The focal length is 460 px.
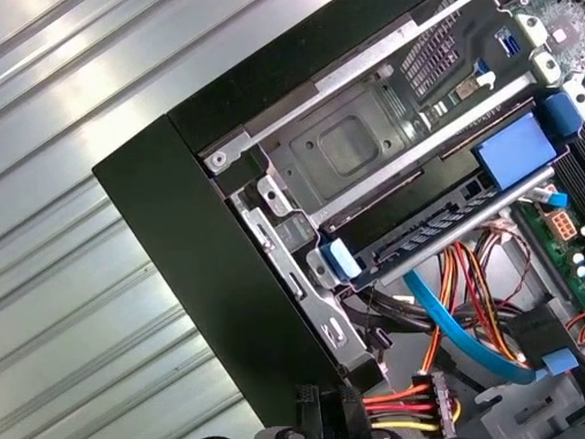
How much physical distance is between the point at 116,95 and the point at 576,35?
333mm

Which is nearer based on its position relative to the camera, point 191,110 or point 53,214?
point 191,110

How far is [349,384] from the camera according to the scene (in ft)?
0.564

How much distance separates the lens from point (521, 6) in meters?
0.314

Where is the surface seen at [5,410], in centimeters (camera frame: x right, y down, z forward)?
(-22.2, 14.8, 34.9)

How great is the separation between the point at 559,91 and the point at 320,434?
0.518ft

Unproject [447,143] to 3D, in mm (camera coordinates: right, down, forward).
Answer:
(63, -31, 185)

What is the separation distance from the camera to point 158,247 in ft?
0.558

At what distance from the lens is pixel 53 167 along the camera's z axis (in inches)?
13.69

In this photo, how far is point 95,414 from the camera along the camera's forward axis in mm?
347

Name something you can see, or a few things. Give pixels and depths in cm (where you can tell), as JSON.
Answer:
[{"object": "disk", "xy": [438, 231], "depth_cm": 19.3}, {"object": "light-blue data cable", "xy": [449, 333]}]

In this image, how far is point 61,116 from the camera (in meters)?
0.347

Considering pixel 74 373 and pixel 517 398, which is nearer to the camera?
pixel 517 398

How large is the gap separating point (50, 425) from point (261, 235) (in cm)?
29.1

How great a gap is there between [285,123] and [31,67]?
0.271 meters

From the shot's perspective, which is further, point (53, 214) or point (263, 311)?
point (53, 214)

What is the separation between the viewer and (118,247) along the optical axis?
1.138ft

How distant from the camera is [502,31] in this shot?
0.620 feet
